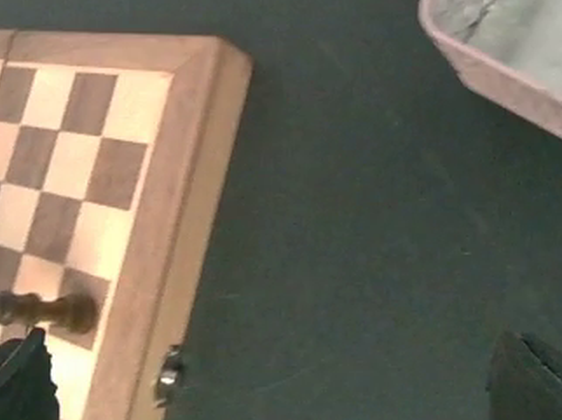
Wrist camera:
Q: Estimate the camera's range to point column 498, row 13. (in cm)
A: It's about 25.5 centimeters away.
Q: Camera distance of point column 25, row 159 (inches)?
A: Roughly 13.3 inches.
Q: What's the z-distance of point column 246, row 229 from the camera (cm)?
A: Roughly 29.5 centimeters from the viewpoint.
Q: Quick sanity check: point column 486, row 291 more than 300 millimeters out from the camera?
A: no
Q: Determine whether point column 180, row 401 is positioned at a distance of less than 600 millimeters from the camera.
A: yes
